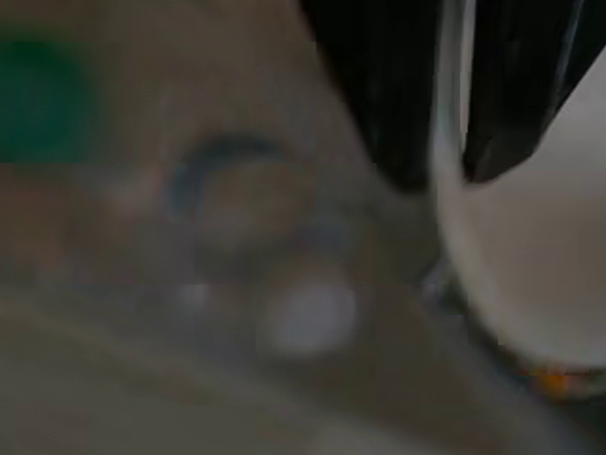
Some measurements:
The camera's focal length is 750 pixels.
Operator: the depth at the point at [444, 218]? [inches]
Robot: 3.9
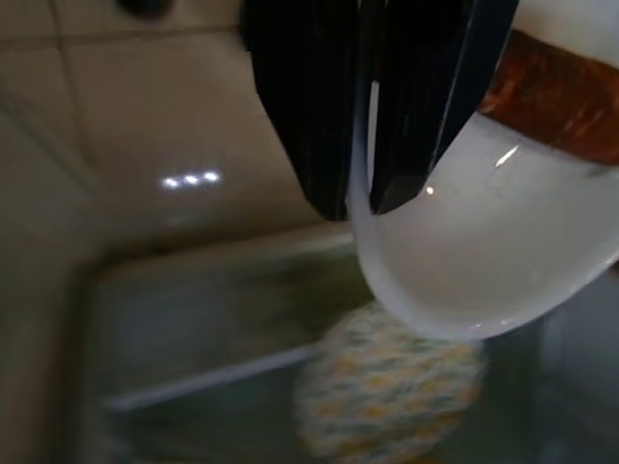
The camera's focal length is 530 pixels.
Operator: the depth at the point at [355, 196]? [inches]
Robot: 3.5
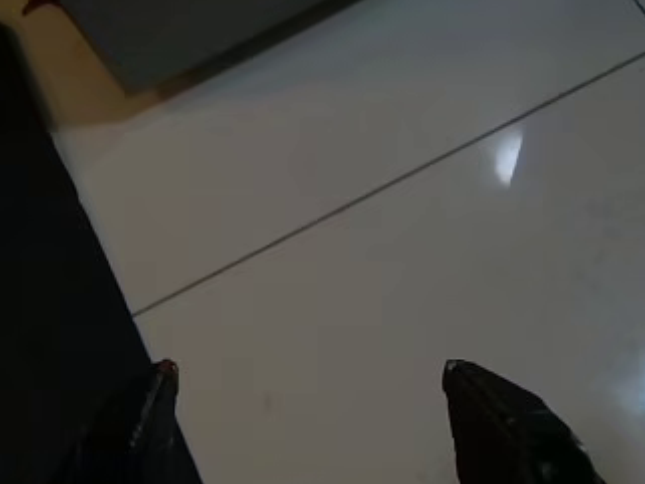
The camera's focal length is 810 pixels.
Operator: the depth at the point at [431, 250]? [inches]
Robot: 23.7
